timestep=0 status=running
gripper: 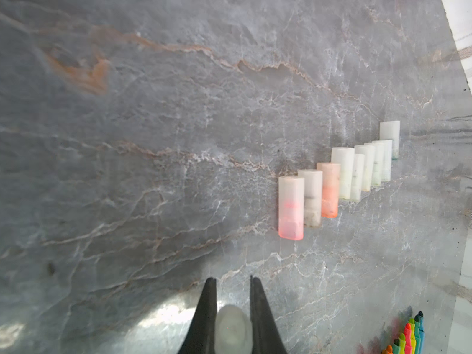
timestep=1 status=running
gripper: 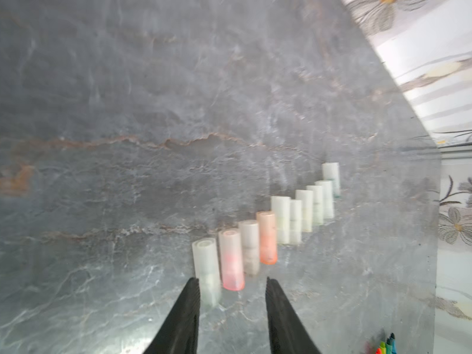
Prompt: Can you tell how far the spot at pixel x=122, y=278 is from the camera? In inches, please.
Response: 4.2

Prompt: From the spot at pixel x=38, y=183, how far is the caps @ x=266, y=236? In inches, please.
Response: 5.3

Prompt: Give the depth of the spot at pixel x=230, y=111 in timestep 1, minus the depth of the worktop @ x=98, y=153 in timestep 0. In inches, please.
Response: 2.9

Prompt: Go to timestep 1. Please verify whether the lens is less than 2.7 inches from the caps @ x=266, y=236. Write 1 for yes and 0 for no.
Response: 0

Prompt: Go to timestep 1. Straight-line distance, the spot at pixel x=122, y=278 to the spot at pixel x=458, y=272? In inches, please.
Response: 33.9

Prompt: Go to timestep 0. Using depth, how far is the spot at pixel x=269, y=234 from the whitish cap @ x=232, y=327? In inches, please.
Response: 2.7

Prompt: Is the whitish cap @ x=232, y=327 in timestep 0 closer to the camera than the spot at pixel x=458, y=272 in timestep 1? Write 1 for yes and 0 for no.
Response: 1

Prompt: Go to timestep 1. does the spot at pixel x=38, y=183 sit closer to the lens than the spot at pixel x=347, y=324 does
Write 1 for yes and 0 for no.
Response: 1

